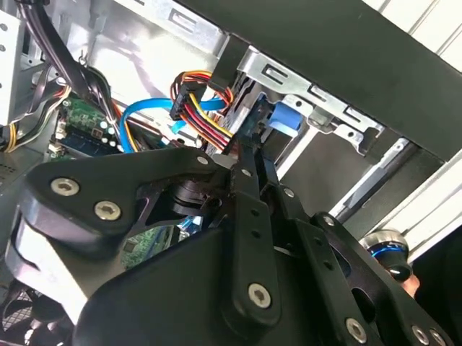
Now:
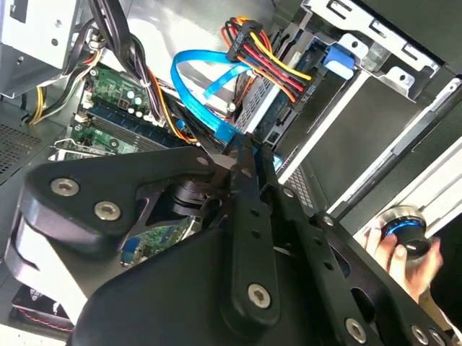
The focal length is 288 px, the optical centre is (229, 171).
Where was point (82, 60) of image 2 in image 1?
[52, 94]
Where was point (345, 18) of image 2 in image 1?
[282, 83]
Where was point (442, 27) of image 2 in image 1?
[379, 95]
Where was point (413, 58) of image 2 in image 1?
[356, 120]
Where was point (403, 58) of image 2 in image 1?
[346, 119]
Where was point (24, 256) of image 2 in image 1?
on the gripper
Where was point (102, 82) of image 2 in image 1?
[75, 112]
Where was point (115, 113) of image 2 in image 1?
[88, 142]
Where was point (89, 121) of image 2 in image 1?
[63, 150]
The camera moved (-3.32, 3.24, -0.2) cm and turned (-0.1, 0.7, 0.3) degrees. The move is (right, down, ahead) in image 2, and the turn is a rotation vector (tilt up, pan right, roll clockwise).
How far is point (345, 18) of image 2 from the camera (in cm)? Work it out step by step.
Match in image 1: (282, 83)
Lens distortion: small
With the camera's turn undone = (282, 83) rotated by (0.1, -0.7, -0.3) degrees = (278, 82)
Parallax in x = 278 - 345 = -67 px
Pixels from centre = 278 - 229 = 49 px
Depth = (focal length * move right - pixels from centre * move ahead) / parallax = (288 * (-3.32) - 49 * (-0.2)) / (-67) = (-956.16 - (-9.8)) / (-67) = -946.36 / (-67) = 14.1 cm
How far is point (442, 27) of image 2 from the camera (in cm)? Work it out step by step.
Match in image 1: (379, 95)
Lens distortion: small
With the camera's turn undone = (379, 95) rotated by (0.1, -0.7, -0.3) degrees = (374, 94)
Parallax in x = 374 - 442 = -68 px
Pixels from centre = 374 - 229 = 145 px
Depth = (focal length * move right - pixels from centre * move ahead) / parallax = (288 * (-3.32) - 145 * (-0.2)) / (-68) = (-956.16 - (-29)) / (-68) = -927.16 / (-68) = 13.6 cm
